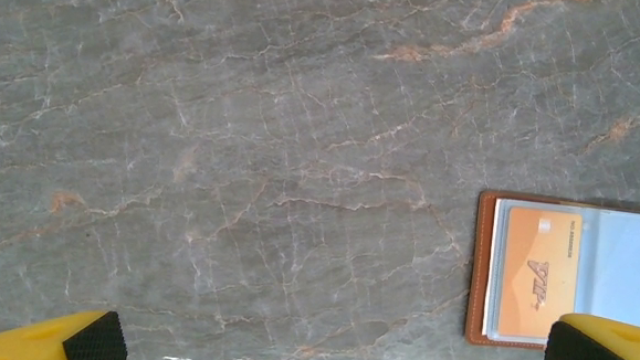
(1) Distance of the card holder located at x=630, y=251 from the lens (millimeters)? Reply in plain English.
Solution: The estimated depth of the card holder located at x=630, y=251 from the camera is 302 mm.
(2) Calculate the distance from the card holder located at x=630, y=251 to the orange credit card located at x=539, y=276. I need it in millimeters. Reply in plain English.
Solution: The straight-line distance between the card holder located at x=630, y=251 and the orange credit card located at x=539, y=276 is 71 mm.
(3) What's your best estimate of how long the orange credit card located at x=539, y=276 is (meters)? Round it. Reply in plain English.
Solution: The overall length of the orange credit card located at x=539, y=276 works out to 0.08 m.
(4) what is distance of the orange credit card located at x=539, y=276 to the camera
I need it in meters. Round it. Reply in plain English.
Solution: Measured from the camera, the orange credit card located at x=539, y=276 is 0.29 m away.
